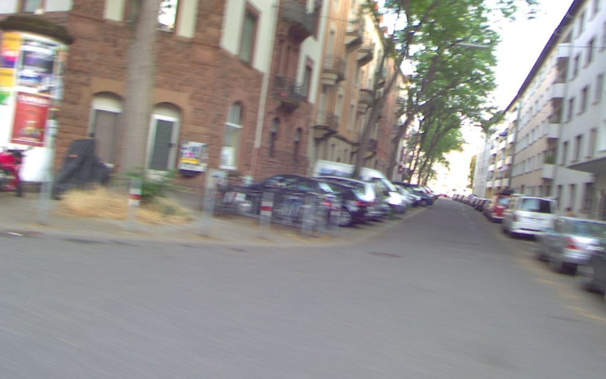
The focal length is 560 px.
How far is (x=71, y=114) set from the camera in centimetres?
2001

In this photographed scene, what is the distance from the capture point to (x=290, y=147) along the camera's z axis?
31.7 meters

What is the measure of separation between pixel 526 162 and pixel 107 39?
4489 centimetres

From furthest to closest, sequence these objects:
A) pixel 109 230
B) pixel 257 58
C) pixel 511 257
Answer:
1. pixel 257 58
2. pixel 511 257
3. pixel 109 230

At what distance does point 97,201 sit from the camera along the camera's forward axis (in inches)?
505

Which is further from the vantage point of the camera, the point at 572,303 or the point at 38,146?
the point at 38,146

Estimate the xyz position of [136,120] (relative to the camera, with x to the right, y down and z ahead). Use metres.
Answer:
(-3.80, -1.55, 13.45)

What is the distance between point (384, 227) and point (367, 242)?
6.55 metres

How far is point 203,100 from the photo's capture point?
2142 centimetres

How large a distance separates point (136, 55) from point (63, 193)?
352cm

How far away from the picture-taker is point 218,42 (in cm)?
2133

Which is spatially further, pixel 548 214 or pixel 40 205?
pixel 548 214

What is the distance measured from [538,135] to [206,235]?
45.9m

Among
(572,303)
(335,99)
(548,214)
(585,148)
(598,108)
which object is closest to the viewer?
(572,303)

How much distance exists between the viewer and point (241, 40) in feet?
76.4

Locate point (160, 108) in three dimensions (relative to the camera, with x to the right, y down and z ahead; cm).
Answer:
(-526, -291, 2162)

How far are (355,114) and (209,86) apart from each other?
26.3 meters

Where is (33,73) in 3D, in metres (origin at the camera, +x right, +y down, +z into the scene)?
(-6.45, -2.69, 14.28)

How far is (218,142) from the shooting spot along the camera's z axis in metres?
22.5

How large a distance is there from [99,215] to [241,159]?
12971 mm

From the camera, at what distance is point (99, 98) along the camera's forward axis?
68.6 ft

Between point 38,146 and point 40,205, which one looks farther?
point 38,146

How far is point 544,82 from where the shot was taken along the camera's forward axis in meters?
49.2
